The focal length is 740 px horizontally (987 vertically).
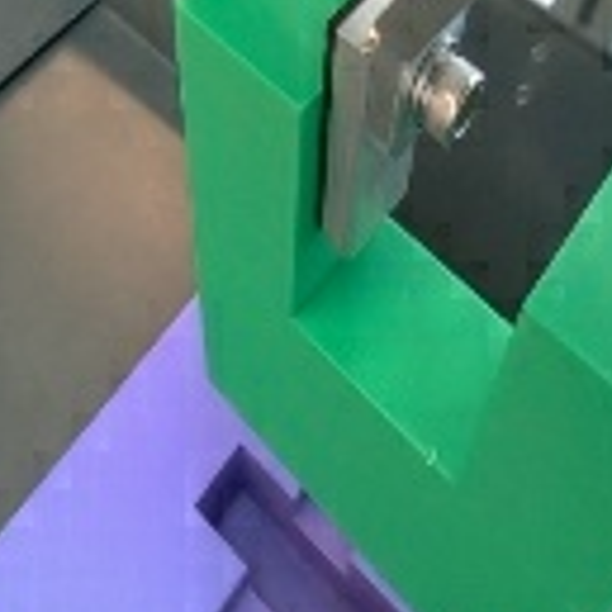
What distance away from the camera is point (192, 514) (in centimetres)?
35.5

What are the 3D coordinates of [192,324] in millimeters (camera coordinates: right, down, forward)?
(-62, 8, 398)

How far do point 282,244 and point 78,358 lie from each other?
12.97 inches

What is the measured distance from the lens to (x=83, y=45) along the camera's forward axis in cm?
55.7

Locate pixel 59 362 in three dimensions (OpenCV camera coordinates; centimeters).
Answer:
(-15.1, 2.6, 44.4)

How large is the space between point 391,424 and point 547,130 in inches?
10.95

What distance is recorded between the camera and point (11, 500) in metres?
0.41

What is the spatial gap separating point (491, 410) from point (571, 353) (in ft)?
0.07

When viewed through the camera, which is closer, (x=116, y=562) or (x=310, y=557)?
(x=116, y=562)

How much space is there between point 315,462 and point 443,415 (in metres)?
0.04

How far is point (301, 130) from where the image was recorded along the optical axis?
0.413ft

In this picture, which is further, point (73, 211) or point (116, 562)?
point (73, 211)

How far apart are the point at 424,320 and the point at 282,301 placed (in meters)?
0.03

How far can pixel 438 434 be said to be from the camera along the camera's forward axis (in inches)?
5.96

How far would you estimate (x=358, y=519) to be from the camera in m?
0.19

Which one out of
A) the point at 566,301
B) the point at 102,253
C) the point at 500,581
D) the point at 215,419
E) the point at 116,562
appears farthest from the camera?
the point at 102,253

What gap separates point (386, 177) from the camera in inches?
5.47

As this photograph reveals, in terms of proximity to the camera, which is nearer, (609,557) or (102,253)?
(609,557)

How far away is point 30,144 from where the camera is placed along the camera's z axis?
51.3 centimetres

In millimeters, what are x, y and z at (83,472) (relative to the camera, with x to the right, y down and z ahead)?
(-110, 62, 359)

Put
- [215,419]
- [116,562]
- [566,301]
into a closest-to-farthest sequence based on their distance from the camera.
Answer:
[566,301] < [116,562] < [215,419]

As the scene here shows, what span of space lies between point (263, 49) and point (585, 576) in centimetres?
8.8

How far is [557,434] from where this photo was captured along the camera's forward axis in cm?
11.7
